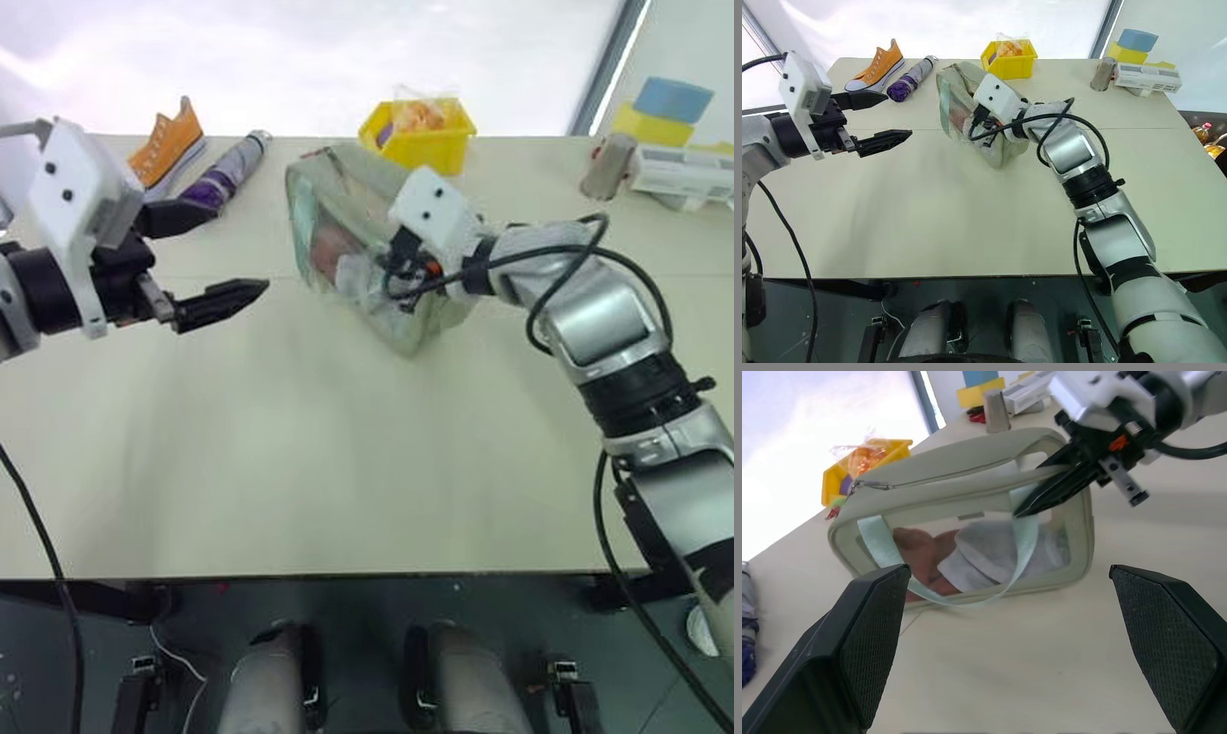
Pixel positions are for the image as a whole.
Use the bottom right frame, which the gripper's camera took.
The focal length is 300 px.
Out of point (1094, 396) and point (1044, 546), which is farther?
point (1044, 546)

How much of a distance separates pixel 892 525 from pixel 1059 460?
0.16 meters

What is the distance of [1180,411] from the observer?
0.21 m

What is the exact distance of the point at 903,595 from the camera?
0.09 meters

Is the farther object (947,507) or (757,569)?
(757,569)

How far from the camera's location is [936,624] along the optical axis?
342 millimetres

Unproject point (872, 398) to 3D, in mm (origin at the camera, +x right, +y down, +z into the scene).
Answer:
(-320, -449, 851)

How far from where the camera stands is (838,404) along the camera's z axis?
787mm

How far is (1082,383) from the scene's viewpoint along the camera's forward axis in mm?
183

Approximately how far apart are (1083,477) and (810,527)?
55.0 cm

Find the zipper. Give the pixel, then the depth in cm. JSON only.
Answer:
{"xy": [929, 478], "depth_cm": 28.2}

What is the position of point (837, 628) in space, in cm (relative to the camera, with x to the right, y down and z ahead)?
(-3.1, 1.5, 6.2)

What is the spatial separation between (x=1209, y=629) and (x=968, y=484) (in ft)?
0.70

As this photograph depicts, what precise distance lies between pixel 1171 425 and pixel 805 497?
838 mm

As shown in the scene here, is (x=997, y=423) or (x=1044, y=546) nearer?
(x=1044, y=546)

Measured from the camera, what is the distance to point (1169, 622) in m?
0.07

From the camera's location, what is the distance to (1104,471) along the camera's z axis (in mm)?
231

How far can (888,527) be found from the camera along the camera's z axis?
286 mm
